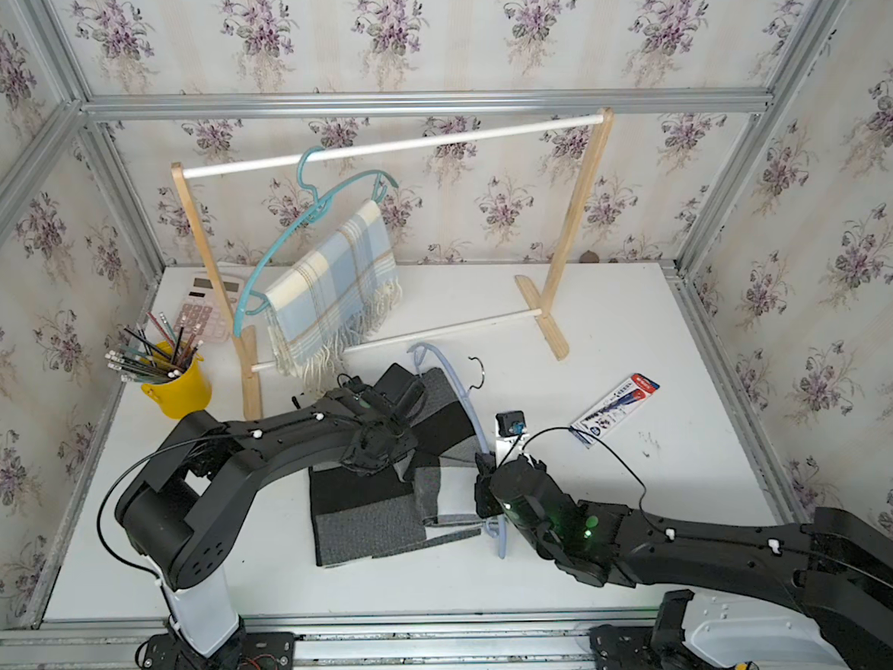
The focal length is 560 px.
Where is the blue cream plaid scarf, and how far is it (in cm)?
(339, 300), 91.5 cm
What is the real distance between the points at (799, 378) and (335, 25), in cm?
97.9
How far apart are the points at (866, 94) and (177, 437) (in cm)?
102.6
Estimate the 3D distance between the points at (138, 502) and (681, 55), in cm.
102.6
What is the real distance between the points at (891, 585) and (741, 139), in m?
0.831
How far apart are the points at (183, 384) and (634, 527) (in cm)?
70.3
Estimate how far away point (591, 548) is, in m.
0.604
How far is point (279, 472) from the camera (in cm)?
55.1
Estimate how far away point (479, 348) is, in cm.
108.6
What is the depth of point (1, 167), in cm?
80.9
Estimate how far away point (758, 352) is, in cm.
105.3
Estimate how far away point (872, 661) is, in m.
0.436
